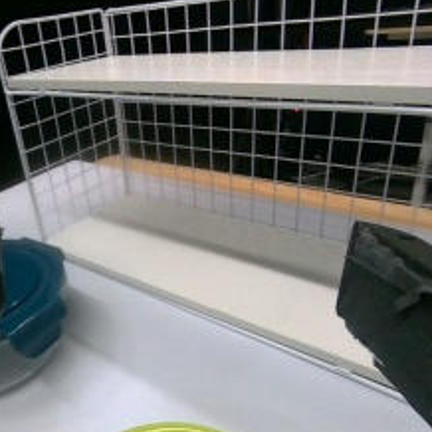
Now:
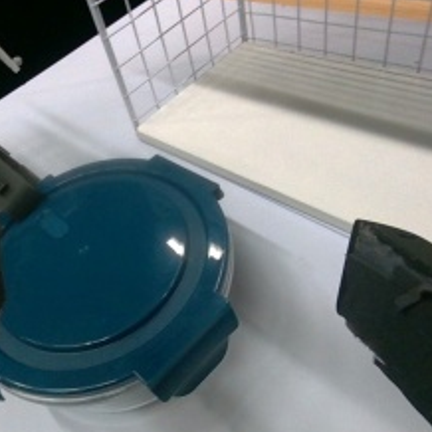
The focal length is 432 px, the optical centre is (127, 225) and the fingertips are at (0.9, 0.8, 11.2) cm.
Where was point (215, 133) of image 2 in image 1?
[101, 247]
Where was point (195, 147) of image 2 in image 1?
[85, 254]
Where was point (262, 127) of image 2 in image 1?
[134, 244]
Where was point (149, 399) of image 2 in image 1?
[10, 381]
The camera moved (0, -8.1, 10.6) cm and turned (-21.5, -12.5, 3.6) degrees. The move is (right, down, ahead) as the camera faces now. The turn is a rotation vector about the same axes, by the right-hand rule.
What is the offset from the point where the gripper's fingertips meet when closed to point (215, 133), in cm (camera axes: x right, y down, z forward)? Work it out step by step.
Match in image 1: (101, 247)
Lens distortion: small
Without the rotation = (101, 247) rotated by (21.5, 12.5, -3.6) degrees = (194, 77)
Shift in y = 77 - 133 = -56 px
Pixels from centre = 77 - 225 = -148 px
Depth = (focal length * move down - pixels from centre * move ahead) / shift = (432 * (-8.1) - (-148) * 10.6) / (-56) = (-3499.2 - (-1568.8)) / (-56) = -1930.4 / (-56) = 34.5 cm
Right of the camera = (x - centre x) * depth / focal length = (215 - 127) * 34.5 / 432 = 7.0 cm
Down from the camera = (y - centre y) * depth / focal length = (133 - 225) * 34.5 / 432 = -7.3 cm
Offset = (right, down, depth) - fingertips = (7.0, -7.3, 34.5) - (0.9, 0.8, 11.2) = (6.1, -8.1, 23.3) cm
Between the fingers? no
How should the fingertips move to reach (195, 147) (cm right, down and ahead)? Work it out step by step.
Match in image 1: (85, 254)
Lens distortion: small
Without the rotation = (85, 254) rotated by (21.5, 12.5, -3.6) degrees = (178, 86)
Shift in y = 86 - 147 = -61 px
Pixels from centre = 86 - 225 = -139 px
Depth = (focal length * move down - pixels from centre * move ahead) / shift = (432 * (-8.1) - (-139) * 10.6) / (-61) = (-3499.2 - (-1473.4)) / (-61) = -2025.8 / (-61) = 33.2 cm
Right of the camera = (x - centre x) * depth / focal length = (195 - 127) * 33.2 / 432 = 5.2 cm
Down from the camera = (y - centre y) * depth / focal length = (147 - 225) * 33.2 / 432 = -6.0 cm
Offset = (right, down, depth) - fingertips = (5.2, -6.0, 33.2) - (0.9, 0.8, 11.2) = (4.3, -6.8, 22.0) cm
Between the fingers? no
